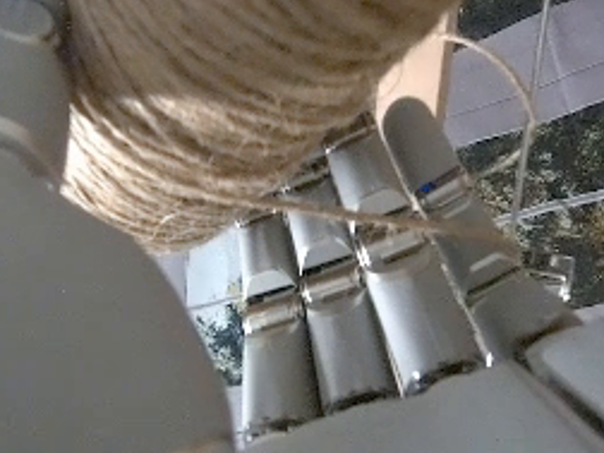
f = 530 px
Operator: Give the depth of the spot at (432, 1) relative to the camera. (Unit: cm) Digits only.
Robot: 9.2
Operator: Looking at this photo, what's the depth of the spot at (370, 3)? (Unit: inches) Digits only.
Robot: 3.4
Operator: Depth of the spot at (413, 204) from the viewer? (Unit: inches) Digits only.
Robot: 5.0
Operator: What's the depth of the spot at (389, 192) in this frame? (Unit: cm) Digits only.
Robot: 12.6
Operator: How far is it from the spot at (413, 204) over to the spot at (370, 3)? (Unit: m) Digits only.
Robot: 0.051
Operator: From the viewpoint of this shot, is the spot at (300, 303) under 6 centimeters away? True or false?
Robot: false
